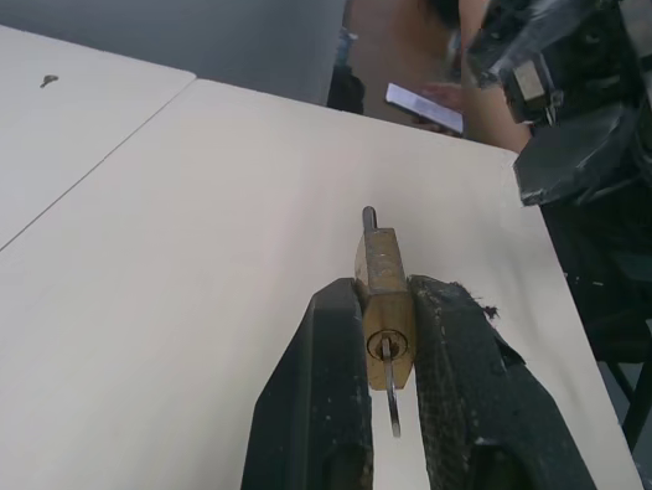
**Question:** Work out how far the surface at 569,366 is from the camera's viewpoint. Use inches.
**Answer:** 12.0 inches, roughly.

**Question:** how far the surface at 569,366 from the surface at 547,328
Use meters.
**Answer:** Best guess: 0.032 meters.

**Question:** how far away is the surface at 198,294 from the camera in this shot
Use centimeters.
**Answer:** Its depth is about 29.8 centimeters.

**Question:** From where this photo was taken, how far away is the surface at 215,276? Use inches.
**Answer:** 12.3 inches from the camera.

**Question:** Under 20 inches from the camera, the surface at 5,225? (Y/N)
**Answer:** Y.

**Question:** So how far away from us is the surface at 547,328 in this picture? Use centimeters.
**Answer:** About 32.9 centimeters.

